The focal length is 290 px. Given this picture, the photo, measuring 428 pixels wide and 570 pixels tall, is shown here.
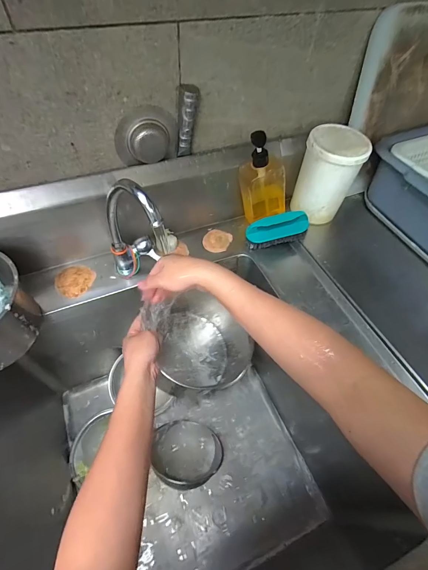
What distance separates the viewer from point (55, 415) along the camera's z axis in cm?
68.2

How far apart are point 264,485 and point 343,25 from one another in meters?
0.924

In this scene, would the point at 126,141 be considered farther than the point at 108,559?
Yes

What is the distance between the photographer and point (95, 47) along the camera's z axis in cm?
38.0

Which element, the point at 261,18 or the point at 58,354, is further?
the point at 58,354

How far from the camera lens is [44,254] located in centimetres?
57.4

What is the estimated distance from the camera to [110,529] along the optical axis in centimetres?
27.8

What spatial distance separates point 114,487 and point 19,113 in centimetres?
48.1

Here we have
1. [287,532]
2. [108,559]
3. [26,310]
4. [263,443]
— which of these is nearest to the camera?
[108,559]

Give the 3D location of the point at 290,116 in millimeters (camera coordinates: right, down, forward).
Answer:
(155, -342, 592)

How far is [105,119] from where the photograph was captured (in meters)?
0.451

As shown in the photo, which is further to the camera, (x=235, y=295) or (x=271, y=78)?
(x=271, y=78)

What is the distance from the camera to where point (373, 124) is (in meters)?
0.620

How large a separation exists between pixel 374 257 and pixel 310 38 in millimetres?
442

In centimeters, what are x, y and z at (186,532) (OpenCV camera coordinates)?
(-5.8, 52.5, 61.9)

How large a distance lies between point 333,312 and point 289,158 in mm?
333

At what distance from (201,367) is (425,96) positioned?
0.761 metres

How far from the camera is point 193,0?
388 mm

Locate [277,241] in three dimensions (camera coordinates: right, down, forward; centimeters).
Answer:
(13.7, -9.3, 63.4)

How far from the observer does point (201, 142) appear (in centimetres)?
54.2

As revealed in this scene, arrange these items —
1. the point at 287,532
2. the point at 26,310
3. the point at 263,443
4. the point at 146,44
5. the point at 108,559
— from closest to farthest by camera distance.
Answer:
the point at 108,559
the point at 146,44
the point at 26,310
the point at 287,532
the point at 263,443

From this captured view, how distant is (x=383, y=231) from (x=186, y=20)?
21.83 inches

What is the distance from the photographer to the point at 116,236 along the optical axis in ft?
1.667
